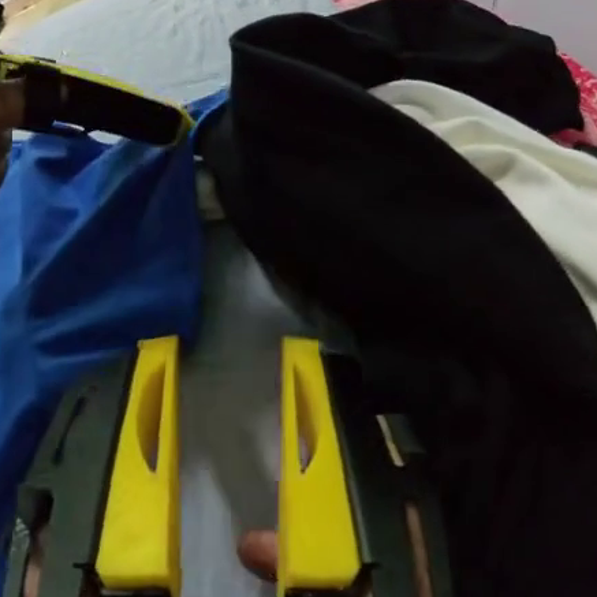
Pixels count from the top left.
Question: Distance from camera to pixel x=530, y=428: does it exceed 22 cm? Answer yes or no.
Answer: no

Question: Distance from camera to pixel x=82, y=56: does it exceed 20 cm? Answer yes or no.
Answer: yes

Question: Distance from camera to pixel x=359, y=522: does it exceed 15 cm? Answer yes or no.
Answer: no

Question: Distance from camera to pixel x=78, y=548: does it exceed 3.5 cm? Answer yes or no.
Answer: yes

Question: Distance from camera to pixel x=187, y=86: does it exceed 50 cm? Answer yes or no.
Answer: no

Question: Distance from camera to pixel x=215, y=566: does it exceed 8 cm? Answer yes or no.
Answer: yes

